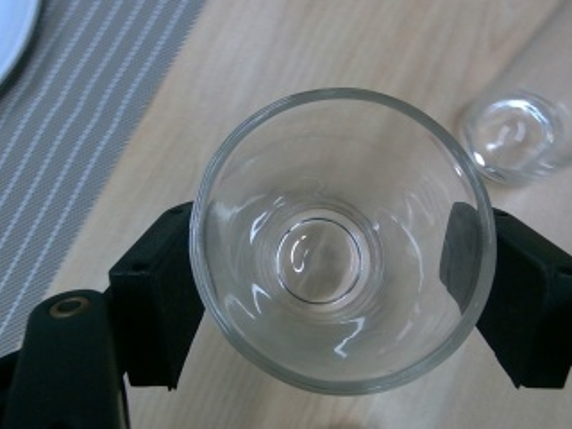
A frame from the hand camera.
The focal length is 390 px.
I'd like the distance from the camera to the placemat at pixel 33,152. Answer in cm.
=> 23.4 cm.
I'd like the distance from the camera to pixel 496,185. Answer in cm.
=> 21.5 cm.
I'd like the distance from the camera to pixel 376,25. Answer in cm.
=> 23.5 cm.
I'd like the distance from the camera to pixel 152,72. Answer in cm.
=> 23.7 cm.
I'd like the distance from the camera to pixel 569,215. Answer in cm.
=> 21.1 cm.
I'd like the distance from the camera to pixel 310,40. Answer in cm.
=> 23.5 cm.
